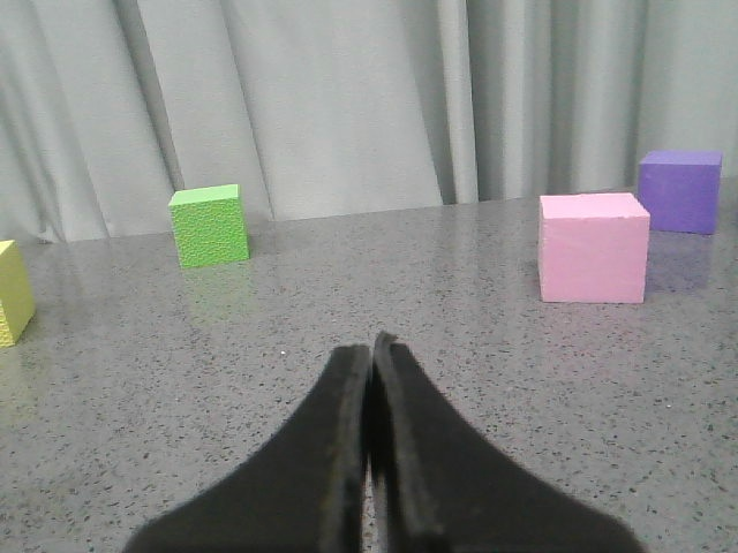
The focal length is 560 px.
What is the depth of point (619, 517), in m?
0.204
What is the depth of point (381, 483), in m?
0.093
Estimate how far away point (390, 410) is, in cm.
9.0
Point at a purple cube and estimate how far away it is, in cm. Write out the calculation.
Location: (680, 179)
Endpoints: (675, 231), (681, 151)
Span in the image = √((681 - 675)² + (231 - 151)²) = 80 px
Real span ≈ 7.3 cm
Distance from the camera = focal length · real span / span in the image = 560 · 7.3 / 80 = 51.1 cm
